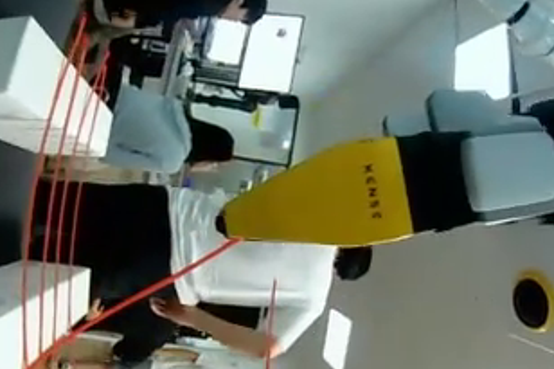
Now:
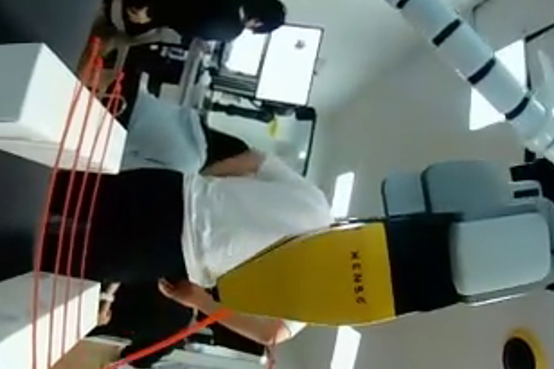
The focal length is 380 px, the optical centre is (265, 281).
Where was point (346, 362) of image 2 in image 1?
[338, 350]
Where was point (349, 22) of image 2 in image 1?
[331, 11]
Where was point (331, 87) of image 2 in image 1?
[314, 75]
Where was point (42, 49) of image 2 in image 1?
[29, 22]
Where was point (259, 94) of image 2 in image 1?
[242, 83]
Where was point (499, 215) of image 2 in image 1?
[507, 132]
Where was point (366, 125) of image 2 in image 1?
[349, 112]
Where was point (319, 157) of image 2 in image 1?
[303, 146]
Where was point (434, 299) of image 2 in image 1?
[449, 218]
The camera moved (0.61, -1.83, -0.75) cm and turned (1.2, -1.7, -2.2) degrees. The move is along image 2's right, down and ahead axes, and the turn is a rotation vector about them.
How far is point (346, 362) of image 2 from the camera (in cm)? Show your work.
Same point in image 1: (338, 350)
Lens distortion: small
With the camera's turn undone = (338, 350) rotated by (-1.2, 1.7, 2.2) degrees = (347, 362)
Disparity in x = 347 - 346 = 1 px, too small to triangulate
Depth ~ 390.0 cm
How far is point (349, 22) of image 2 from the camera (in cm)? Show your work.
Same point in image 1: (331, 11)
Lens distortion: too large to triangulate
Depth ~ 300.9 cm
